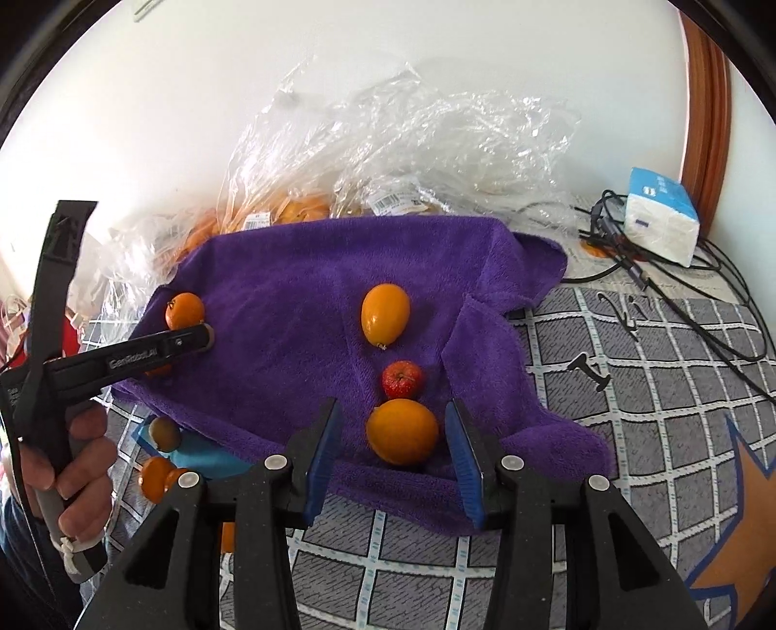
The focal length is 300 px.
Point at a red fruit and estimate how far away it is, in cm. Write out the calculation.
Pixel: (402, 379)
Endpoints: (381, 379), (425, 380)
Size in pixels = √((425 − 381)² + (380 − 379)²) = 44 px
Physical size ≈ 2.4 cm
Depth = focal length × physical size / size in pixels = 300 × 2.4 / 44 = 16.4 cm
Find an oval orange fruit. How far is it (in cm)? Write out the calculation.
Pixel: (386, 305)
Endpoints: (373, 345), (395, 285)
Size in pixels = √((395 − 373)² + (345 − 285)²) = 64 px
Physical size ≈ 4.0 cm
Depth = focal length × physical size / size in pixels = 300 × 4.0 / 64 = 18.8 cm
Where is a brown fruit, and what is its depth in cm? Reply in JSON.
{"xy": [165, 434], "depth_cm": 15.8}
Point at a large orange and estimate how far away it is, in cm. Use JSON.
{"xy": [402, 432], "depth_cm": 12.8}
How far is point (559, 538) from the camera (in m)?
0.10
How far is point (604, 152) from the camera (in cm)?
27.8
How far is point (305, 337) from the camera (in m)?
0.21
